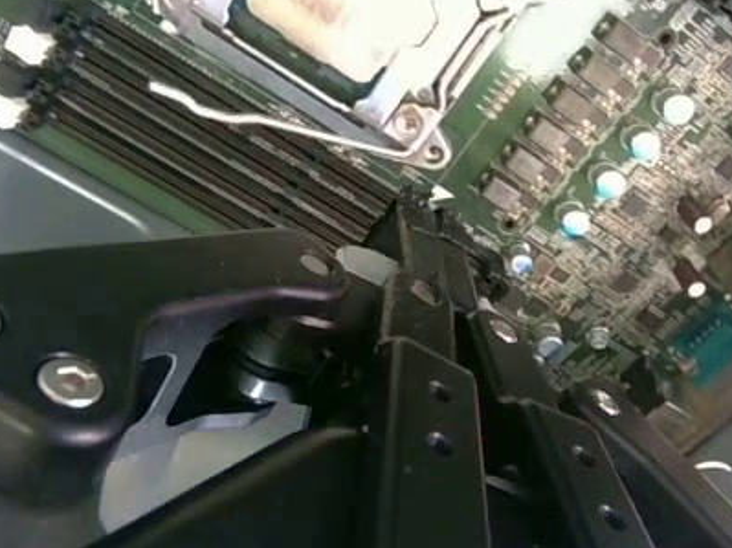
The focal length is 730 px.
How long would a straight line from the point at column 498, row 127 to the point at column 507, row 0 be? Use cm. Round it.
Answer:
4
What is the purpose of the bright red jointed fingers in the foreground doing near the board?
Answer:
The jointed fingers in the foreground are black, not bright red.
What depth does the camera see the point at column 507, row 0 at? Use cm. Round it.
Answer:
18
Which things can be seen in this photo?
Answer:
Black robotic gripper, green circuit board, memory slots, processor socket, metal lever, capacitors, screws
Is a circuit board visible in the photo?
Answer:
Yes, it is.
